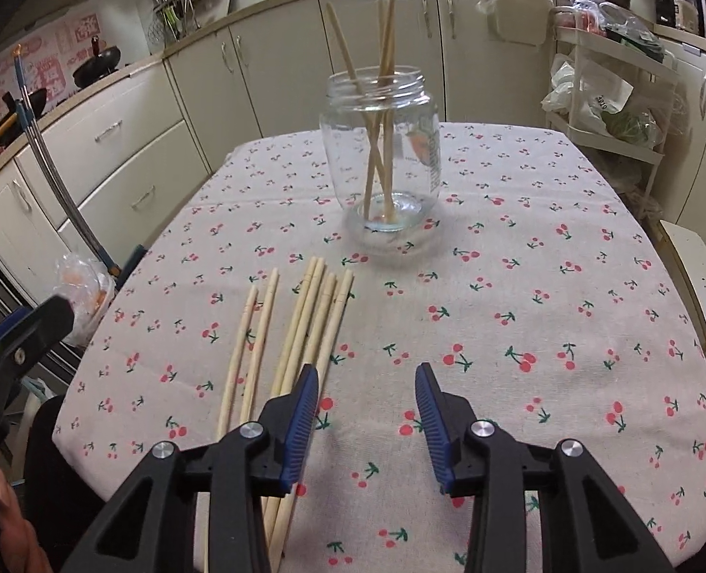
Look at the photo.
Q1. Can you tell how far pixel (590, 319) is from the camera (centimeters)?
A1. 14.5 cm

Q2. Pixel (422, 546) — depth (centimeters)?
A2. 9.0 cm

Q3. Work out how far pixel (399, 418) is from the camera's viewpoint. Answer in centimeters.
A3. 13.5 cm

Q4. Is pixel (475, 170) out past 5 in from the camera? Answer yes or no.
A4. yes

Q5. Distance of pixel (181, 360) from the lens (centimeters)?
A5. 18.0 cm

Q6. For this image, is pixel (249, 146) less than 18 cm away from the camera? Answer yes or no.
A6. no

